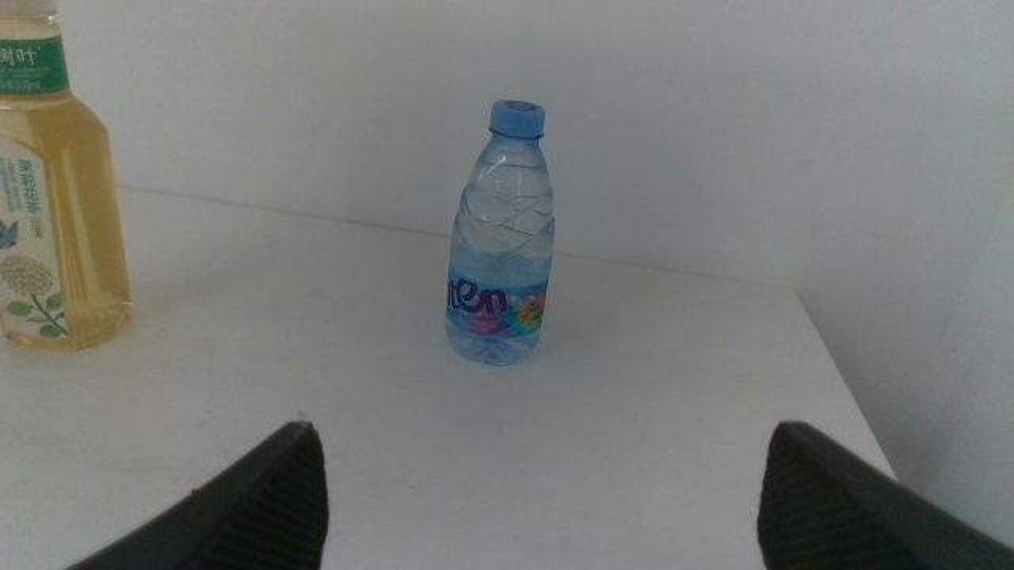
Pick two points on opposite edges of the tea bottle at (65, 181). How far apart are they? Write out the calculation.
True span ~ 16.3 cm
Edges: (65, 60), (65, 347)
Span in the image = 347 - 60 = 287 px
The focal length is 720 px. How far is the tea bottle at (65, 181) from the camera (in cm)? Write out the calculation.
Depth = focal length * true span / span in the image = 720 * 16.3 / 287 = 40.9 cm
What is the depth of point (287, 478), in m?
0.099
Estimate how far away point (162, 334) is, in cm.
45.4
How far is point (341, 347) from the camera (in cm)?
47.1
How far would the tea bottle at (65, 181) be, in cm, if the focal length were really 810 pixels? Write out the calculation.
Depth = focal length * true span / span in the image = 810 * 16.3 / 287 = 46.0 cm
